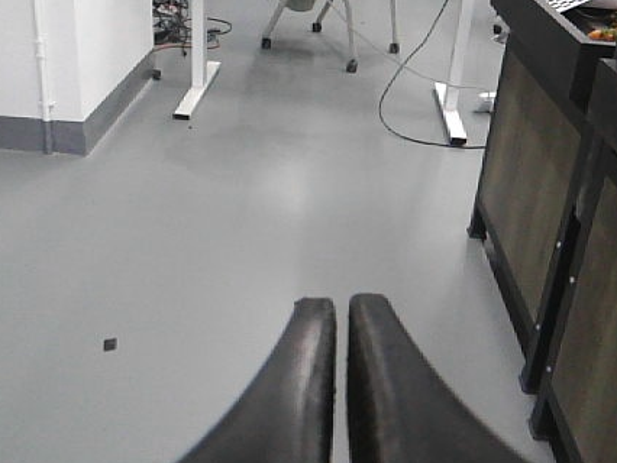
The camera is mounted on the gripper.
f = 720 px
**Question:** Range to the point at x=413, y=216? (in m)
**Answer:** About 2.17m

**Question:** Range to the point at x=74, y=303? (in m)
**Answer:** About 1.70m

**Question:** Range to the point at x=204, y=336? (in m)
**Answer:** About 1.63m

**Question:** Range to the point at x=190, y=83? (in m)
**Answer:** About 3.08m

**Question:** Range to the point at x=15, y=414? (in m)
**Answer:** About 1.41m

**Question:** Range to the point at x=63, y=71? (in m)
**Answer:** About 2.27m

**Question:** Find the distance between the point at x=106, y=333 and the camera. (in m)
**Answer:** About 1.62m

